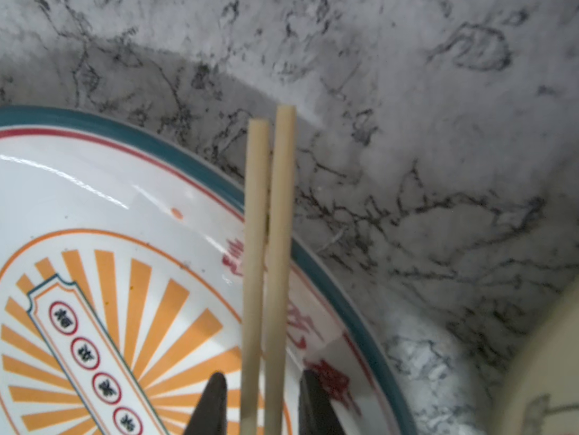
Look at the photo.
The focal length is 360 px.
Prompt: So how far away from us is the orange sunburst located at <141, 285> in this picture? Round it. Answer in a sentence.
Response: I'd say 0.11 meters.

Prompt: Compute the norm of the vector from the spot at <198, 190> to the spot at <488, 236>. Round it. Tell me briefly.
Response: About 0.07 meters, straight-line.

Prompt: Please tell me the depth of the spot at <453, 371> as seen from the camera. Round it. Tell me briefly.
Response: Approximately 0.10 meters.

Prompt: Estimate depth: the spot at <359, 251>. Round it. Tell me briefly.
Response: Estimated at 0.10 meters.

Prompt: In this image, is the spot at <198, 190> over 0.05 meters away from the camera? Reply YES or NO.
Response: YES

